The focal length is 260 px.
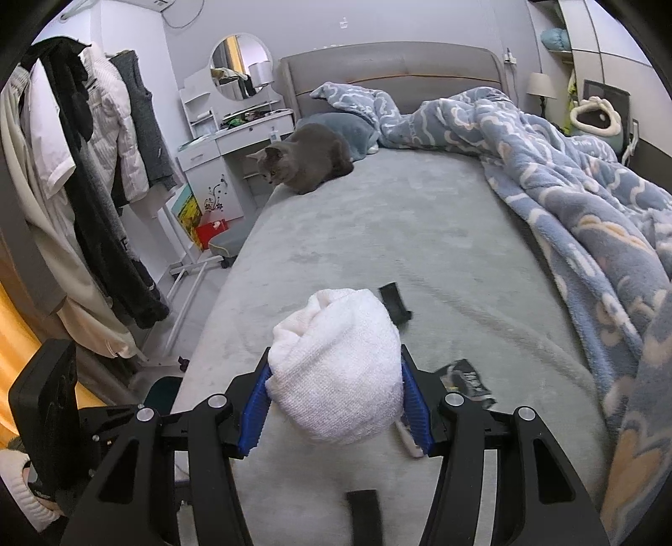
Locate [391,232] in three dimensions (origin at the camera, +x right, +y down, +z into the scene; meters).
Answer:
(0.087, -0.079, 0.393)

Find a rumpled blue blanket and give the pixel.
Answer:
[567,189]

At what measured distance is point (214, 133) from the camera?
54.26 inches

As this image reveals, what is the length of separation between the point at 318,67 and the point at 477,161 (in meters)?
1.218

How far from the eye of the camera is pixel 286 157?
55.1 centimetres

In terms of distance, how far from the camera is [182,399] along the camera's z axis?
237 millimetres

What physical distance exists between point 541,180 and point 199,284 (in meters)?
1.428

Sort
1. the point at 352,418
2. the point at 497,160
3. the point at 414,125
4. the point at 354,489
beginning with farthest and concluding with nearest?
the point at 414,125 > the point at 497,160 > the point at 354,489 > the point at 352,418

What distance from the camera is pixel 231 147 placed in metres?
1.318

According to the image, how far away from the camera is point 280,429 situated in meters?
0.189

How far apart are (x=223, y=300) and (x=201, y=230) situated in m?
1.363

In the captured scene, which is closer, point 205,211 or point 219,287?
point 219,287

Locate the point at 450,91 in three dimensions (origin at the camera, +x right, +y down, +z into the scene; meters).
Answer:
(0.740, -1.229, 1.188)

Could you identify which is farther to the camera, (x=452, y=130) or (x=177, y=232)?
(x=177, y=232)

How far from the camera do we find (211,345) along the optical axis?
294 mm

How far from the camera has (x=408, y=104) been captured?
4.112 feet

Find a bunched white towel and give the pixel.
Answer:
(336, 366)

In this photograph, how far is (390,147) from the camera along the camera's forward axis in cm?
87.3

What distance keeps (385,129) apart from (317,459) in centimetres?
103.3
